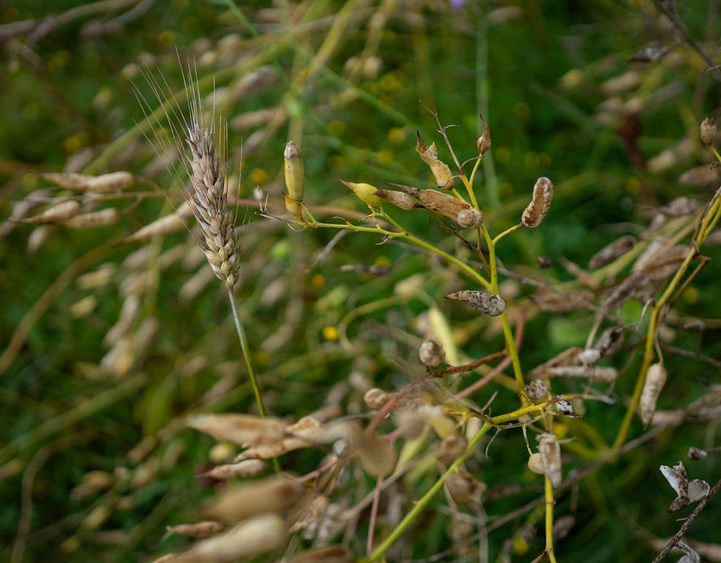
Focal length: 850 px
1. Give me the longest visible dimension of the yellow seed pod @ (651, 391).
2.8 cm
2. Width of the green seed pod @ (294, 171) please.
0.8 cm
3. How wide is the dried seed pod @ (239, 428) where the fingers would close on it?
1.0 cm
4. Find the true width of the yellow seed pod @ (651, 391).
0.8 cm
